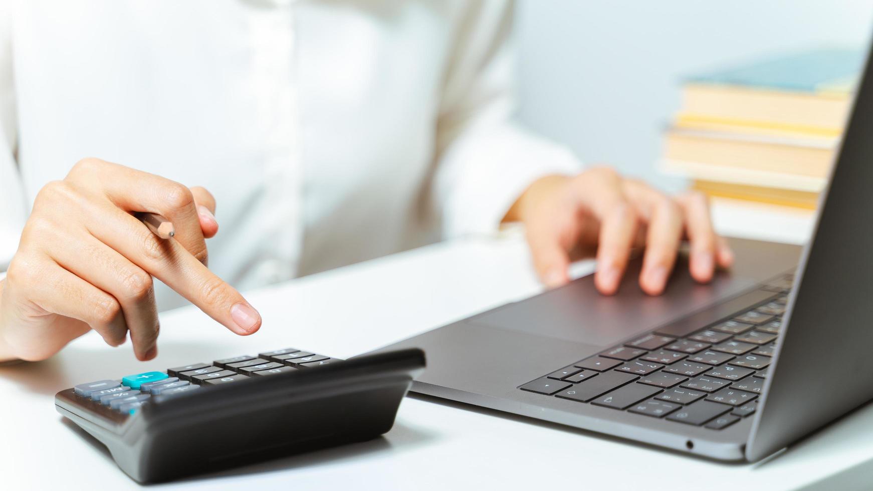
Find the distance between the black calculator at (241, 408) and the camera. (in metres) about 0.567 m
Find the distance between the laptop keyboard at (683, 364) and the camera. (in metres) about 0.672 m
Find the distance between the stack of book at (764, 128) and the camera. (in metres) about 1.189 m
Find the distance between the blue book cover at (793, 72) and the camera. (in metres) about 1.241 m
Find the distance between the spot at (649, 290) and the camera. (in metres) about 0.853 m
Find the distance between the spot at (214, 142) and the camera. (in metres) about 0.998 m
